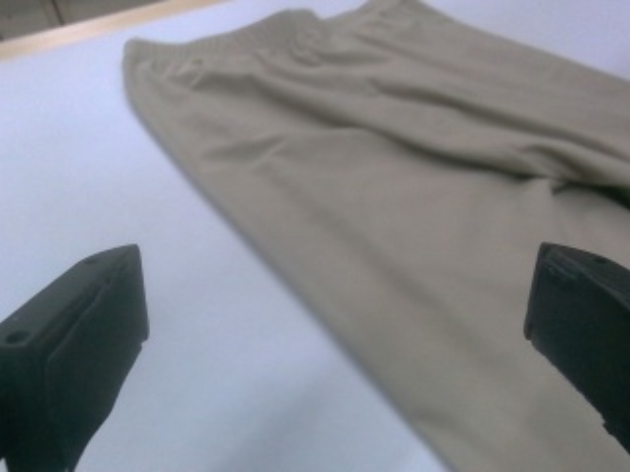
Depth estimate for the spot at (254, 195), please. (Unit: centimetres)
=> 23.2 cm
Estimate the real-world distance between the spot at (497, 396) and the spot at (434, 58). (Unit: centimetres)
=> 27.4 cm
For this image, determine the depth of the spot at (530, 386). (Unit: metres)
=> 0.164 m
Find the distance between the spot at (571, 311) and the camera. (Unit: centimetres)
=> 8.4 cm
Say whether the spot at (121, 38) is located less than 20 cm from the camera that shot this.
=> no
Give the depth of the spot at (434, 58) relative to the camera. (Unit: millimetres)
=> 345 mm
